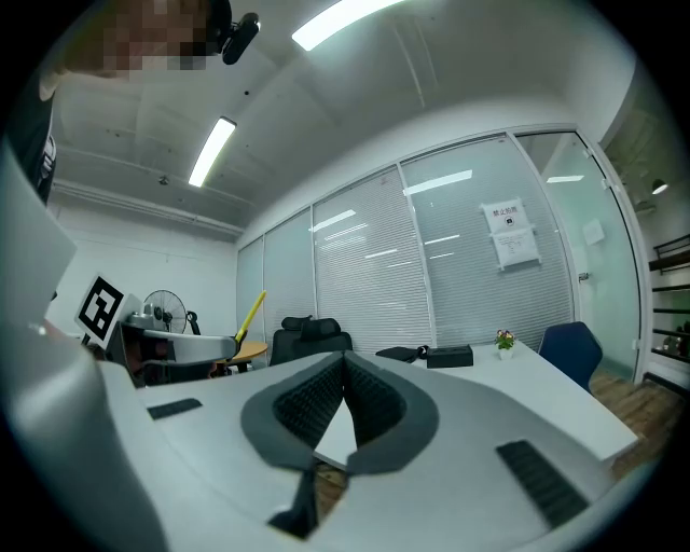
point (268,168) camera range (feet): 7.9
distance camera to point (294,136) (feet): 6.4
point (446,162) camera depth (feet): 3.4
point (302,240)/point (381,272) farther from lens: point (302,240)
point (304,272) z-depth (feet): 5.7
